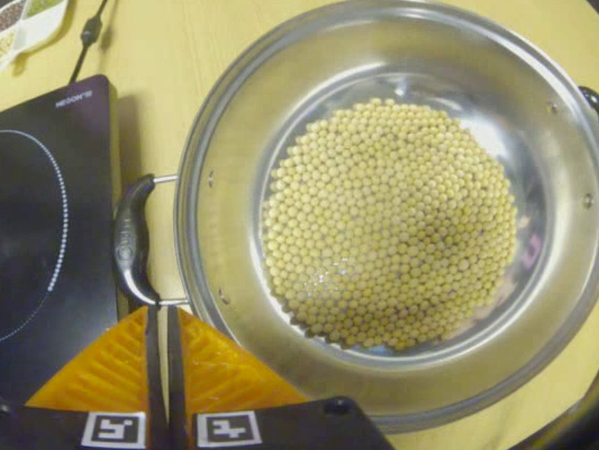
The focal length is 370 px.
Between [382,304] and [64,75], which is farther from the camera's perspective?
[64,75]

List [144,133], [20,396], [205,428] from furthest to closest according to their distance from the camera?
1. [144,133]
2. [20,396]
3. [205,428]

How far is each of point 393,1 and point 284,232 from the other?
0.640ft

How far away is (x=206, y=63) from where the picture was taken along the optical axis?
0.938ft

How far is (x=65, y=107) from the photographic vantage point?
21.6 cm

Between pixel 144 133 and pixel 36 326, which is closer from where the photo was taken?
pixel 36 326

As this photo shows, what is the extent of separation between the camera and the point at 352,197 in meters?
0.251

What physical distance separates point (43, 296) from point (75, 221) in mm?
62

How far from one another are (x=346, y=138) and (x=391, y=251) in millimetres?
96

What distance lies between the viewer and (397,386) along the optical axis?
20.9cm

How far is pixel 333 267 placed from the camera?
24.0cm

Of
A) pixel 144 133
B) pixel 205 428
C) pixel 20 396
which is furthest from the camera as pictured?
pixel 144 133

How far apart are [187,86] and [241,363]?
265 millimetres

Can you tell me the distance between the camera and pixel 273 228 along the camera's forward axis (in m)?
0.247

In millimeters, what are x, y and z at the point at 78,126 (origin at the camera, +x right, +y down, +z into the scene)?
(-155, -79, 212)

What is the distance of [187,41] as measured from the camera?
29.4 centimetres

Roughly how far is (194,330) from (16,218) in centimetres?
17.6

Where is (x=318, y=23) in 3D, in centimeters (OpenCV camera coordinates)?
(2.4, -14.4, 20.4)

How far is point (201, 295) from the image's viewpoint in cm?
17.1

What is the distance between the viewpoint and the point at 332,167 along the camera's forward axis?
25.7 centimetres

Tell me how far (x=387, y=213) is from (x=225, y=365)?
6.72 inches

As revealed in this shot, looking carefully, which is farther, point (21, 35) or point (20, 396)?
point (21, 35)

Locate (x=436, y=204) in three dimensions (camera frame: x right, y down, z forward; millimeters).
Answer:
(100, -12, 247)
